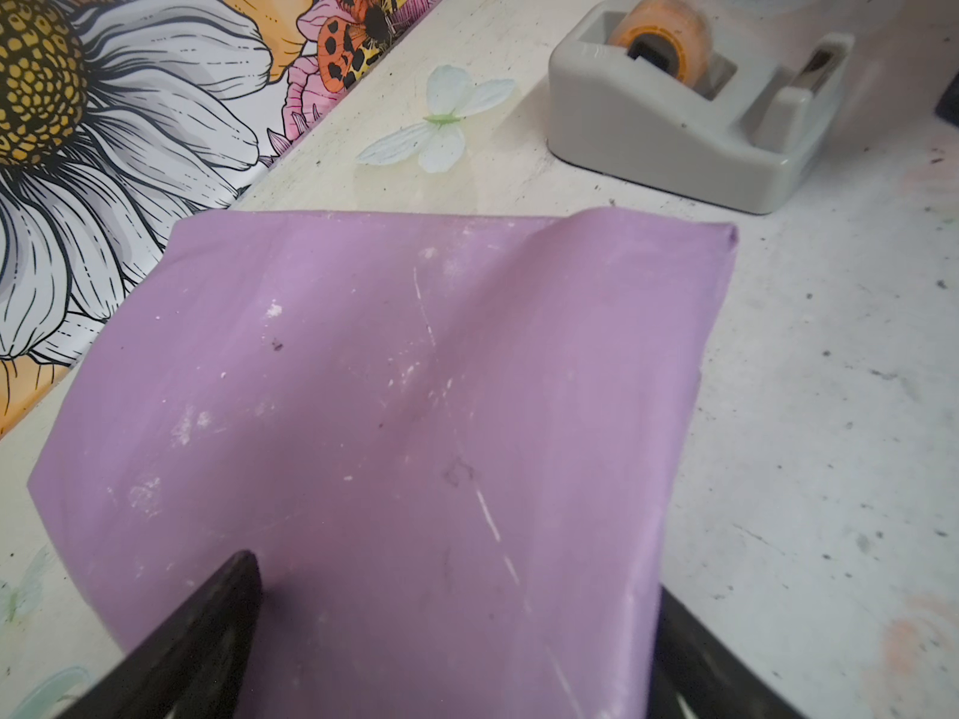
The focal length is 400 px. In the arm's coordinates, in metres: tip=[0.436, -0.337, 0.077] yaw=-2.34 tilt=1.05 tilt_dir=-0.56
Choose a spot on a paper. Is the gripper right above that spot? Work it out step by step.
Paper: pixel (401, 373)
Spot straight below the gripper: (429, 580)
Gap right in the image ≈ -0.004 m
Gap up in the image ≈ 0.045 m
Image right, in the arm's axes = (cos(yaw), sin(yaw)) = (cos(-2.34), sin(-2.34)) = (-0.696, -0.718)
Image up, in the arm's axes = (-sin(yaw), cos(yaw)) = (0.718, -0.696)
Move = gap right × image right + gap up × image up = -0.004 × (-0.696, -0.718) + 0.045 × (0.718, -0.696) = (0.035, -0.028) m
New position = tip + move = (0.436, -0.337) + (0.035, -0.028) = (0.471, -0.365) m
Distance to move = √(0.035² + (-0.028)²) = 0.045 m
Lined up (within 0.02 m)? 0.045 ≥ 0.02, so no
